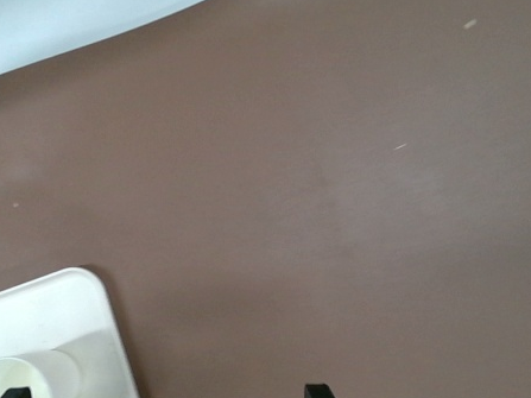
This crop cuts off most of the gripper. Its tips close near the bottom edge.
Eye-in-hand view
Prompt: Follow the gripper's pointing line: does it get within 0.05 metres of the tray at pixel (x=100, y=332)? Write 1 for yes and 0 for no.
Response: 0

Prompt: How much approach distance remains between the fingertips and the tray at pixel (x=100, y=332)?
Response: 11.1 inches

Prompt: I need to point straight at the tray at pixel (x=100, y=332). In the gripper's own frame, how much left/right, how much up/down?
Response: left: 3.3 inches / down: 3.0 inches

